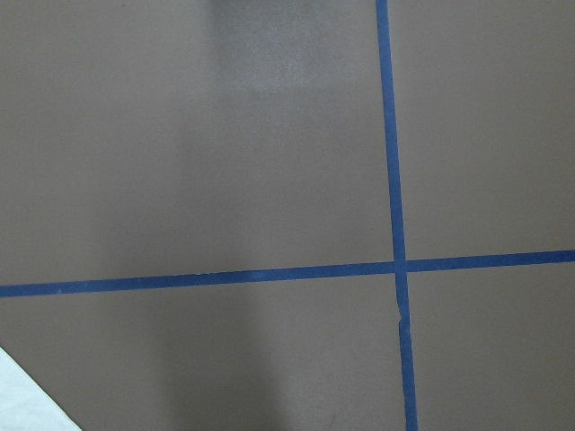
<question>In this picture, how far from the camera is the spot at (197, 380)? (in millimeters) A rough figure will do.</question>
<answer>About 347 mm</answer>
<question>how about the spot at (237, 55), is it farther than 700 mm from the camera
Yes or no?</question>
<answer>No</answer>
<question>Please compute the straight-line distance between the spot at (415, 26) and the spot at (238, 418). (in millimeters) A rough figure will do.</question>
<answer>About 367 mm</answer>
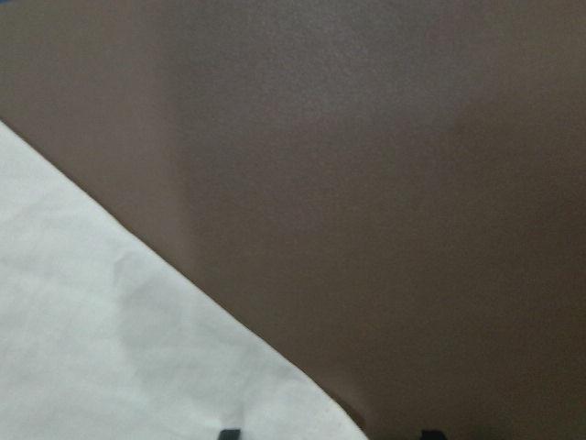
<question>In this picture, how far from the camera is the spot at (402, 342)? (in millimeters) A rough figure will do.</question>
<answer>About 159 mm</answer>
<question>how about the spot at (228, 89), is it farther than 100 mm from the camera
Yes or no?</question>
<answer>Yes</answer>
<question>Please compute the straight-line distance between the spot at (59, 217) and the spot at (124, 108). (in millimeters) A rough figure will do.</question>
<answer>About 52 mm</answer>
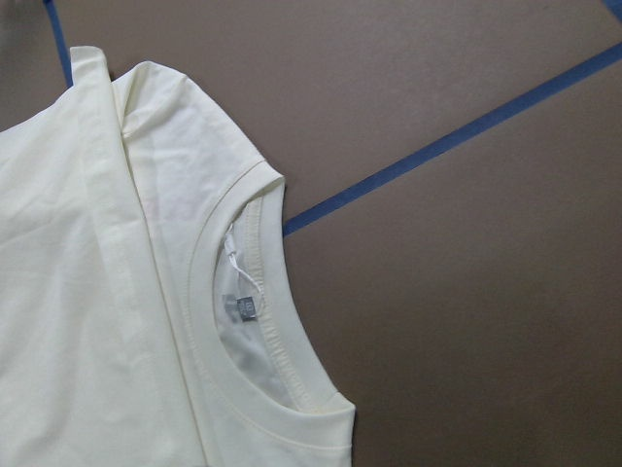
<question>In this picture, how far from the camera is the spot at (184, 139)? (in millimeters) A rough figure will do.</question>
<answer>About 367 mm</answer>
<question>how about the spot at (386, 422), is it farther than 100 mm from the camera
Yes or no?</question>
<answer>Yes</answer>
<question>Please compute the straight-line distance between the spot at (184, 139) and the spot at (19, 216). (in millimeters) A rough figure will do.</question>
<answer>About 177 mm</answer>
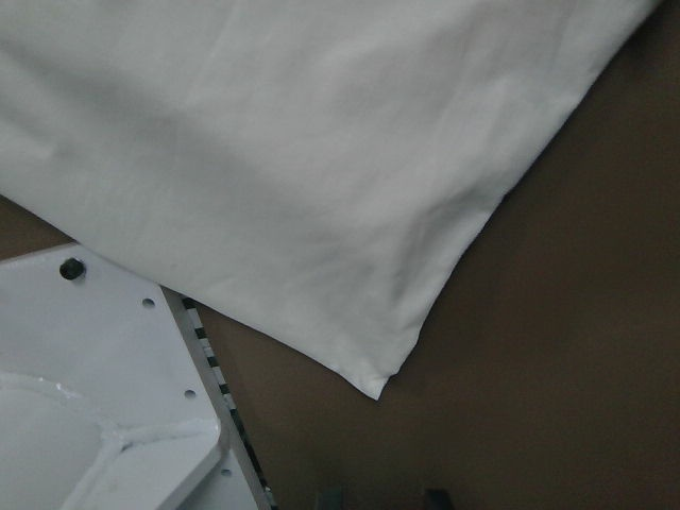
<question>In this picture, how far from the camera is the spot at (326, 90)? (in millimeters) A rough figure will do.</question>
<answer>About 185 mm</answer>
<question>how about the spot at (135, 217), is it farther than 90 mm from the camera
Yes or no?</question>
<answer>Yes</answer>
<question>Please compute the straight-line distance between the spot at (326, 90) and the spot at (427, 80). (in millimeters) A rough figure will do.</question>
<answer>About 38 mm</answer>
